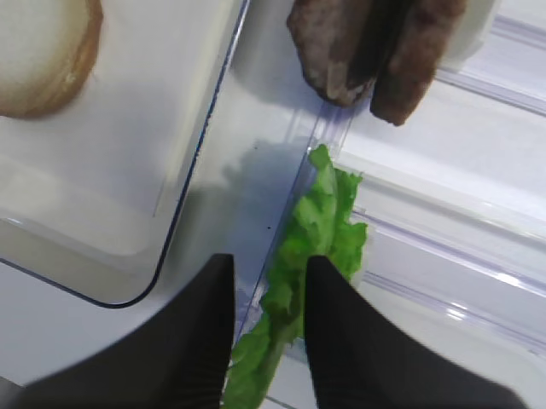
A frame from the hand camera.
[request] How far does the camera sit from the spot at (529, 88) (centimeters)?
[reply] 19.8 centimeters
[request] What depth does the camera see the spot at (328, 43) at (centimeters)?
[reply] 12.9 centimeters
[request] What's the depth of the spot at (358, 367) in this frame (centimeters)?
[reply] 6.5 centimeters
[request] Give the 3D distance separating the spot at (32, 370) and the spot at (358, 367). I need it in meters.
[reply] 0.283 meters
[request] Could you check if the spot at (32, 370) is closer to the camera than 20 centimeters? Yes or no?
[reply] No
